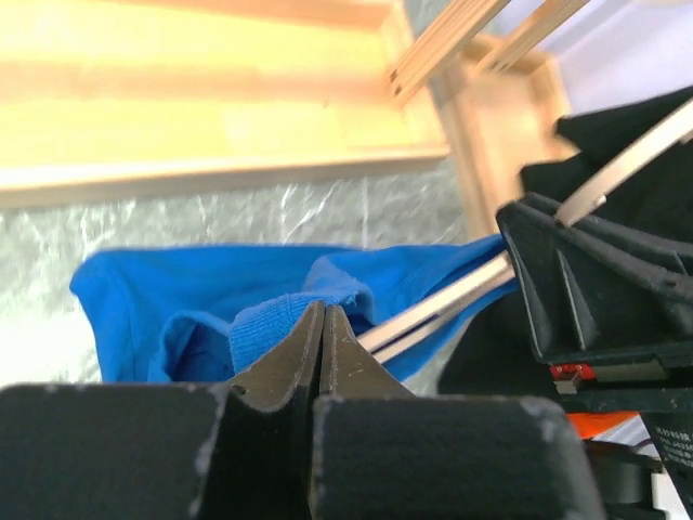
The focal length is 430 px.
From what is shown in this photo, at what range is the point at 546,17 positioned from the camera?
0.589 m

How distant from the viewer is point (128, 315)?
0.369m

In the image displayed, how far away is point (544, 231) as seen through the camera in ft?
0.666

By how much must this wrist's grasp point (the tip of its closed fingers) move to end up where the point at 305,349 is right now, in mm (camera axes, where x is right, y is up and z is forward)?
(-3, -3, -50)

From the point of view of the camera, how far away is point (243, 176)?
43.2 centimetres

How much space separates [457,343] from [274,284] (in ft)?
0.832

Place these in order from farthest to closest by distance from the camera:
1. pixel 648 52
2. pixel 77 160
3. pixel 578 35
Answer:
pixel 578 35
pixel 648 52
pixel 77 160

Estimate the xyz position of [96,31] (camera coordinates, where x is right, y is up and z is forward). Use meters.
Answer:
(-0.256, 0.238, 0.432)

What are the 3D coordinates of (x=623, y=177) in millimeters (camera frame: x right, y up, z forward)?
(98, 30, 148)

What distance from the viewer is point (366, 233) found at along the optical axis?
0.528 meters

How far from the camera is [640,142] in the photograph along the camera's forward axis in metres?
0.142

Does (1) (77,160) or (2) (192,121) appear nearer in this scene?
(1) (77,160)

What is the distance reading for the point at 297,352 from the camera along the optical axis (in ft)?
0.318

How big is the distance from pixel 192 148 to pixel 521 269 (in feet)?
1.196

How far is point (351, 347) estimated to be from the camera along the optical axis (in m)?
0.101

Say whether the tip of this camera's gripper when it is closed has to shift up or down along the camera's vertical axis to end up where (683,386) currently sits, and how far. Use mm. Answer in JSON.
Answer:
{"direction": "down", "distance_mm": 30}

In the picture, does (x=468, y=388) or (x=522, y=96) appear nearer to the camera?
(x=468, y=388)

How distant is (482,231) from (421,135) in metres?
0.154

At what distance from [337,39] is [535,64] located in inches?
14.83

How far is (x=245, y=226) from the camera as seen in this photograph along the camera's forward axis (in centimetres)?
46.0

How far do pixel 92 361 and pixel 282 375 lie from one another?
35.9 cm

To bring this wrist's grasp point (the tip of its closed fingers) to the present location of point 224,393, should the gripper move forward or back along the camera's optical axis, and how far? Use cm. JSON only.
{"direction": "back", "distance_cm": 11.3}

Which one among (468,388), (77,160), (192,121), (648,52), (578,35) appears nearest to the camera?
(77,160)

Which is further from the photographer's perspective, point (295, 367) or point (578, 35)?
point (578, 35)

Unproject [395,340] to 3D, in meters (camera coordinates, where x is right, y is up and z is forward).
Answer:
(0.023, -0.036, 0.195)

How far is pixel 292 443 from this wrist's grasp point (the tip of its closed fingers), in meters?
0.094

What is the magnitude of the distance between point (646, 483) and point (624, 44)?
606 millimetres
